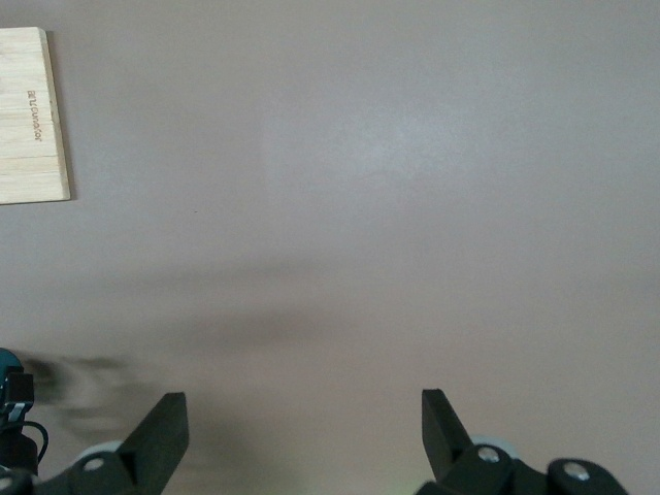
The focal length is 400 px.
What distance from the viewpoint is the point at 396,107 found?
575mm

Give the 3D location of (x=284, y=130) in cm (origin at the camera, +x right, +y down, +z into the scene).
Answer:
(-7.0, -17.2, 57.9)

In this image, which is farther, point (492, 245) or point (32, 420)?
point (32, 420)

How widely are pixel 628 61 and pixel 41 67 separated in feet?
2.713

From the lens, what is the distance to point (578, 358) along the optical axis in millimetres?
629

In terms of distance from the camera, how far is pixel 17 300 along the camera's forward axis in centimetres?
61.5

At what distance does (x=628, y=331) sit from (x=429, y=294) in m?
0.323

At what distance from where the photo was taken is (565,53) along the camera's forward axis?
563mm

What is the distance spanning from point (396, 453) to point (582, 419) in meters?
0.307

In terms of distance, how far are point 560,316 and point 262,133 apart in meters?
0.535

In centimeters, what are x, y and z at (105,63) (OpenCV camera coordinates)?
(-32.5, -26.6, 56.6)

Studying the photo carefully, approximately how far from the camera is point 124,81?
0.570 m

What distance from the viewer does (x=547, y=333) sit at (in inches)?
24.55

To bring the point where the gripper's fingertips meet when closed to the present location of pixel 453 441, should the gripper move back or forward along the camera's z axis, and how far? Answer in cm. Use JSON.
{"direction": "back", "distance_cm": 4.9}

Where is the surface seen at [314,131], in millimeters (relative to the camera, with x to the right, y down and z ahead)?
(-27, -171, 580)

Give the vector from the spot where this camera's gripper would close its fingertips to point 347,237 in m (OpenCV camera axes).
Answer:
(0.032, -0.077, 0.438)

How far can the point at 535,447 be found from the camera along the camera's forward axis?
651 millimetres

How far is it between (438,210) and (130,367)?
1.777 ft

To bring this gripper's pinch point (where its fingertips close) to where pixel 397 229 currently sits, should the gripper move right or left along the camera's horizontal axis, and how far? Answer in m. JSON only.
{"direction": "right", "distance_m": 0.108}

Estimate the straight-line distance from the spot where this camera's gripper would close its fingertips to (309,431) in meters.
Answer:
0.540

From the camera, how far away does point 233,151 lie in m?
0.584

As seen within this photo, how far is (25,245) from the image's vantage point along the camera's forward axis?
1.978 feet

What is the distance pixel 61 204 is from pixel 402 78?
53.8cm
